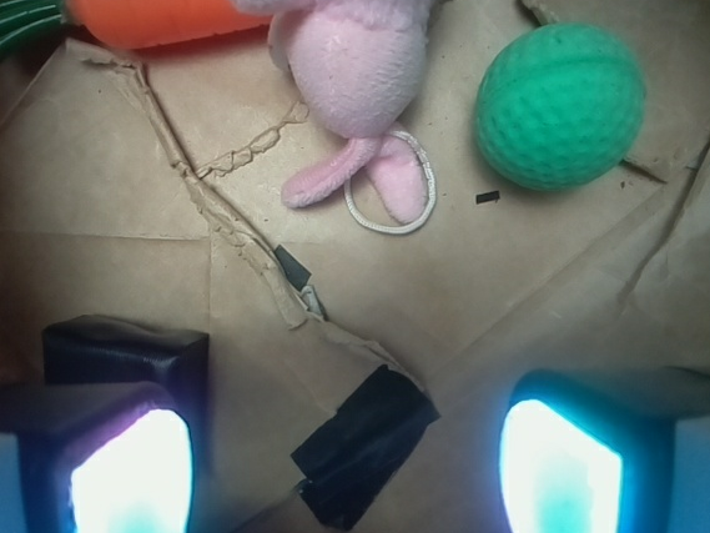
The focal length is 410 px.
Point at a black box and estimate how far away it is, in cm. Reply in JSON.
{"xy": [125, 351], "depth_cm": 11.3}
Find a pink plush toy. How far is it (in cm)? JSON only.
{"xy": [350, 50], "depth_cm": 9.0}
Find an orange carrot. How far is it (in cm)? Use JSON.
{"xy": [149, 6], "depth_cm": 10.2}
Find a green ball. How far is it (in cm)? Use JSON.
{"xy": [559, 106], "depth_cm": 8.8}
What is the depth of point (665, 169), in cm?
12.0
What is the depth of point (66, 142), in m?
0.13
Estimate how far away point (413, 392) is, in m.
0.13
